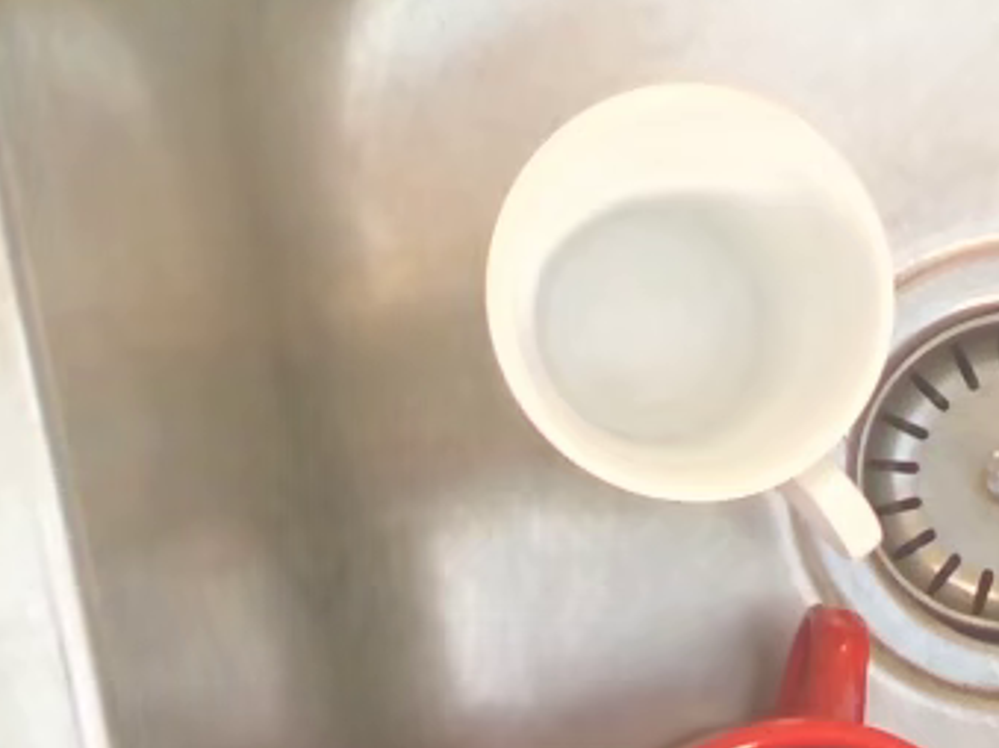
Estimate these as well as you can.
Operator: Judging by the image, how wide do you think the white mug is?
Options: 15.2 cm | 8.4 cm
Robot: 8.4 cm
